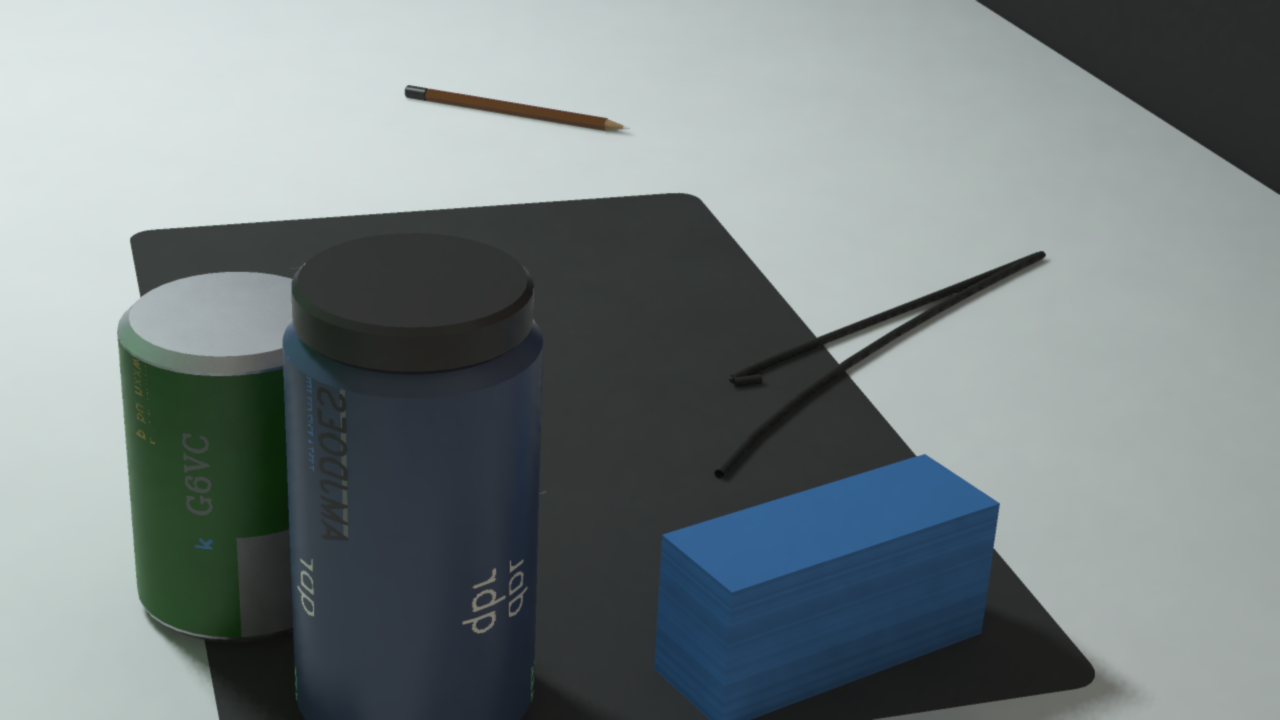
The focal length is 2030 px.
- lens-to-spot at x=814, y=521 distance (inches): 27
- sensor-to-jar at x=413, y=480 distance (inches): 23
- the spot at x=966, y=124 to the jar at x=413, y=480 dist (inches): 27
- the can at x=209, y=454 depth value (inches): 26
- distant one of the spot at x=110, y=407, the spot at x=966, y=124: spot at x=966, y=124
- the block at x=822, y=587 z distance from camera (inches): 26
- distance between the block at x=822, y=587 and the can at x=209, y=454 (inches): 8
